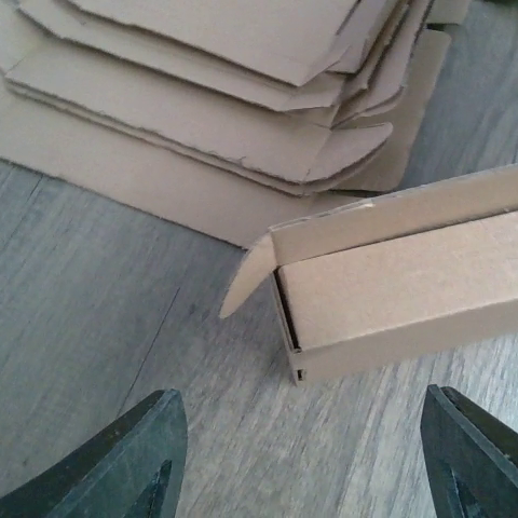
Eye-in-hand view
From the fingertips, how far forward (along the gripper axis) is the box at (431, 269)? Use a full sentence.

The fingertips would draw even with the box at (431, 269) after a forward move of 2in.

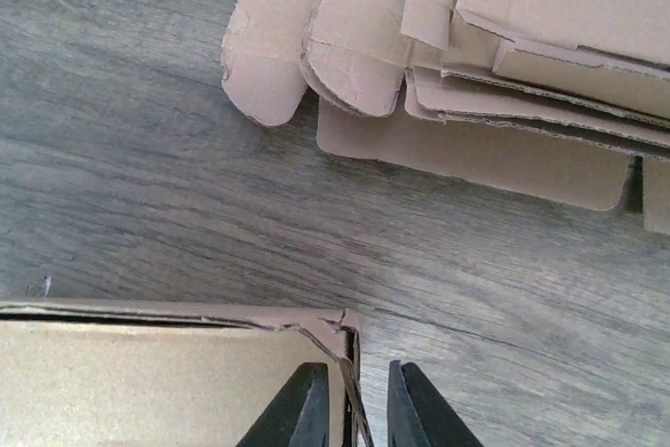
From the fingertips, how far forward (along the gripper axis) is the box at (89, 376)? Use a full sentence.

The fingertips would draw even with the box at (89, 376) after a forward move of 1in.

